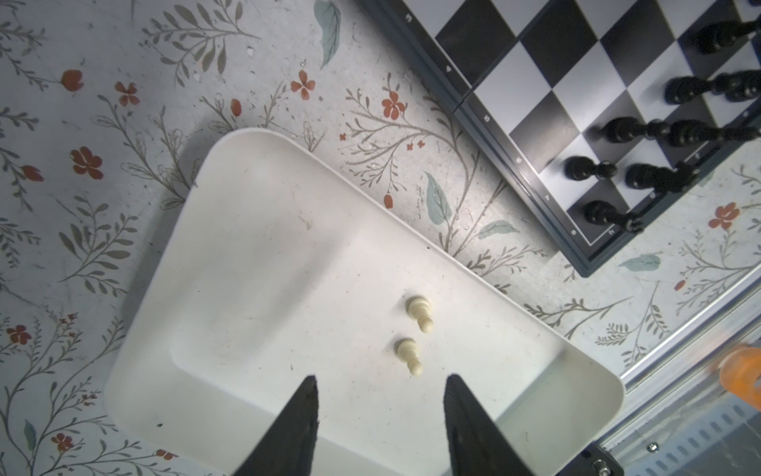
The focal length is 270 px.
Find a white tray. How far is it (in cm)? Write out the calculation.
Position in the image: (291, 270)
Opposite edges: (160, 263), (575, 454)
Span in pixels = √((575 − 160)² + (454 − 263)²) = 457 px
Actual span ≈ 27.3 cm
Distance = focal length × actual span ÷ span in pixels = 270 × 27.3 ÷ 457 = 16.1 cm
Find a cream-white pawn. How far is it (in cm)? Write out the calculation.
Position in the image: (408, 349)
Opposite edges: (400, 341), (422, 369)
Span in pixels = √((422 − 400)² + (369 − 341)²) = 36 px
Actual span ≈ 2.3 cm
Distance = focal length × actual span ÷ span in pixels = 270 × 2.3 ÷ 36 = 17.2 cm
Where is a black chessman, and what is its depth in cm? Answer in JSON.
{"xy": [582, 167], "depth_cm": 13.6}
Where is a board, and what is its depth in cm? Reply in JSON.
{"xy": [535, 70], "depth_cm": 12.9}
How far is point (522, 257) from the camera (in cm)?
18.0
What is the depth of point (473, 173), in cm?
16.2
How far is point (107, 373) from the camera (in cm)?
19.0
